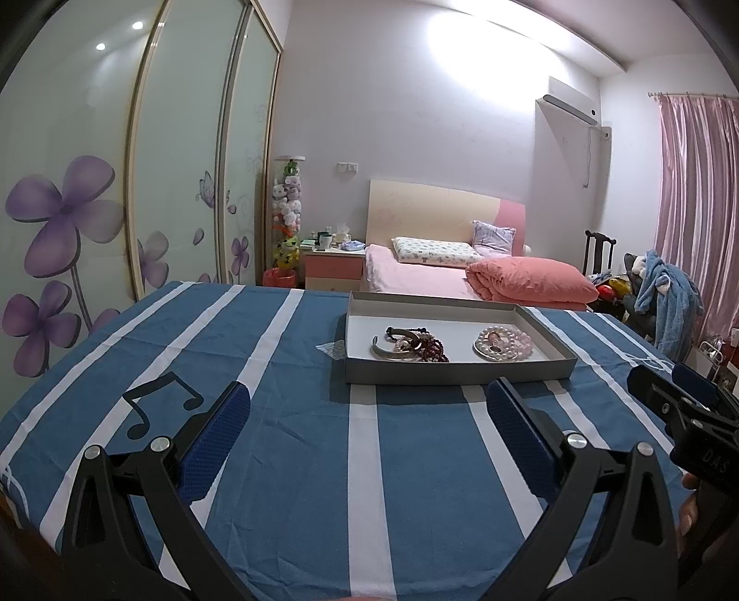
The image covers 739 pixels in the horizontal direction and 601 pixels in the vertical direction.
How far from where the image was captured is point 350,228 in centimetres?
234.5

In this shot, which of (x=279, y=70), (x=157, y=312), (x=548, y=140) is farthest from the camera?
(x=548, y=140)

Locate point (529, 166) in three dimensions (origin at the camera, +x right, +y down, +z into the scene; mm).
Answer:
(1547, -1278, 2196)

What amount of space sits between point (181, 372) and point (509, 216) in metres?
2.650

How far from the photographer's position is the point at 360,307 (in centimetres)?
47.9

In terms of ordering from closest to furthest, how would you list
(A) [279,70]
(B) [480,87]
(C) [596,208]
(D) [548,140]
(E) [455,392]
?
(E) [455,392]
(A) [279,70]
(B) [480,87]
(D) [548,140]
(C) [596,208]

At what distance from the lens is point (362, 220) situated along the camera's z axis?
2330 millimetres

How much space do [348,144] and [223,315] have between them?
2.116 metres

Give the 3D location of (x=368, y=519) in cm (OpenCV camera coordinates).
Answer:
(0.0, 15.5, 15.8)

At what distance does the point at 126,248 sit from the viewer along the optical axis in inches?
26.09

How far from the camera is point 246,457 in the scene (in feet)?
0.638

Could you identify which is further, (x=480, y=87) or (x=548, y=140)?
(x=548, y=140)

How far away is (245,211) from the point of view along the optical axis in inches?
70.81

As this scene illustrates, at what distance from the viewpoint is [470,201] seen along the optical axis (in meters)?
2.248

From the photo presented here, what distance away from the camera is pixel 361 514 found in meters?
0.161

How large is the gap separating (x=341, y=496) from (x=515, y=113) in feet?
9.830

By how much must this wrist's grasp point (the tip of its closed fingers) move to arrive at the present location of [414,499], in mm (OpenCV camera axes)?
(35, 116, 45)

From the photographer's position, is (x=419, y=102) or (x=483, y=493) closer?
(x=483, y=493)

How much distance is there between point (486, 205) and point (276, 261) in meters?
1.853

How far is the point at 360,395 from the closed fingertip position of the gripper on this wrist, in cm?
17.3

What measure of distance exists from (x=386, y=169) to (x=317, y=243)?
2.745 ft

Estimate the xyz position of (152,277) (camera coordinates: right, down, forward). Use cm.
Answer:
(-84.3, -9.0, 87.9)

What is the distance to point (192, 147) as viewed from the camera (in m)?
1.005

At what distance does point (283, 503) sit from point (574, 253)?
11.094 ft

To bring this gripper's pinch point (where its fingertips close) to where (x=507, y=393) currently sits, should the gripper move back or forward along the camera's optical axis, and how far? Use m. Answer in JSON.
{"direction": "back", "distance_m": 0.044}

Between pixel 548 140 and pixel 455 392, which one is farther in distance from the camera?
pixel 548 140

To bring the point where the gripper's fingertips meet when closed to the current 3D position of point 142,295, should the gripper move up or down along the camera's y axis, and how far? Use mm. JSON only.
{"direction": "up", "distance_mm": 52}
